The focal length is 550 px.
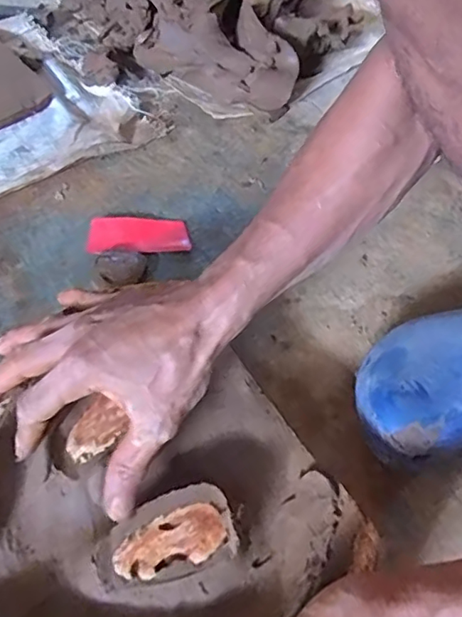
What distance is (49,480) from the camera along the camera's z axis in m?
0.38

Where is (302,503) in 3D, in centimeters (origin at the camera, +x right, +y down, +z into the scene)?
(4.6, 12.2, 37.8)

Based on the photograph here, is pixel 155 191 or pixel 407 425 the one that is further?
pixel 155 191

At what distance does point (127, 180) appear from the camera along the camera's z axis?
2.103 ft

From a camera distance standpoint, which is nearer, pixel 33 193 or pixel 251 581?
pixel 251 581

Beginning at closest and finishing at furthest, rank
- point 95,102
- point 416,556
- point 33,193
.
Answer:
point 416,556, point 33,193, point 95,102

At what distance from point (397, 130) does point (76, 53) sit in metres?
0.63

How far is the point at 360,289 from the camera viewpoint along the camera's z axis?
54.1 centimetres

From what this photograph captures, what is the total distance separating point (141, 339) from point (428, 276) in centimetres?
32.9

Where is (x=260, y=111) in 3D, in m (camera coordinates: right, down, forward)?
(0.040, -0.265, 0.701)

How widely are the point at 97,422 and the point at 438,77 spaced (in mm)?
313

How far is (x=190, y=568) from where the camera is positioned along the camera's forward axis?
353 mm

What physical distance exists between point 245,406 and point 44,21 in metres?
0.74

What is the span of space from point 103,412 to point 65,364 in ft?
0.22

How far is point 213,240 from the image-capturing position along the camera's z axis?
57.8 cm

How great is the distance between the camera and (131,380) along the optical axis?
345 mm

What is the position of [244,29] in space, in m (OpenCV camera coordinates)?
(0.019, -0.387, 0.707)

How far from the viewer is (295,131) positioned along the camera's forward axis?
69.7 cm

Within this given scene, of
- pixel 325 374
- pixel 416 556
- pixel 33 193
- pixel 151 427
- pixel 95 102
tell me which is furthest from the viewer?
pixel 95 102

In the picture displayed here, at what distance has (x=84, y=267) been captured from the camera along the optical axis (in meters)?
0.56

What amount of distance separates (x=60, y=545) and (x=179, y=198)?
0.37m

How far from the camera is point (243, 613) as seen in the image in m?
0.35

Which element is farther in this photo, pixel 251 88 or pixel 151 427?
pixel 251 88
